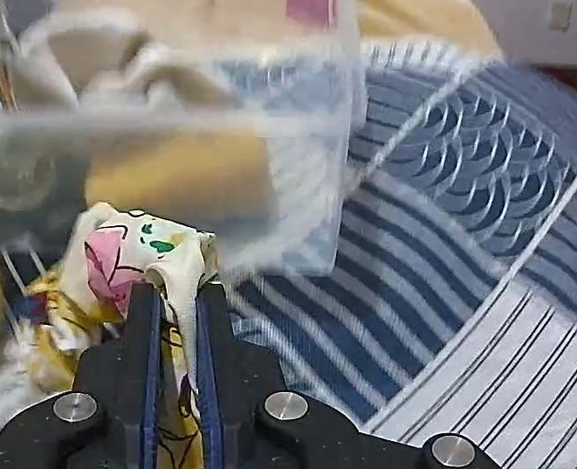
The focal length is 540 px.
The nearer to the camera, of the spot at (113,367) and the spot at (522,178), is the spot at (113,367).
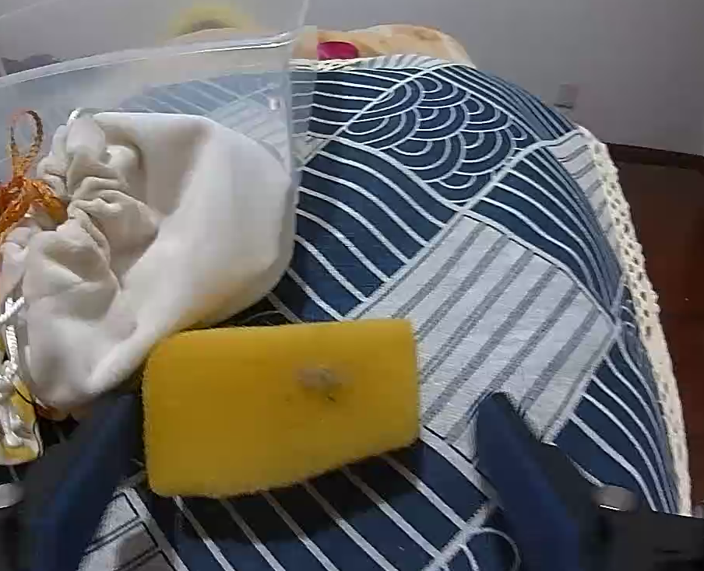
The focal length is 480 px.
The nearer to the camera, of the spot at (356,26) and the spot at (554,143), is the spot at (554,143).
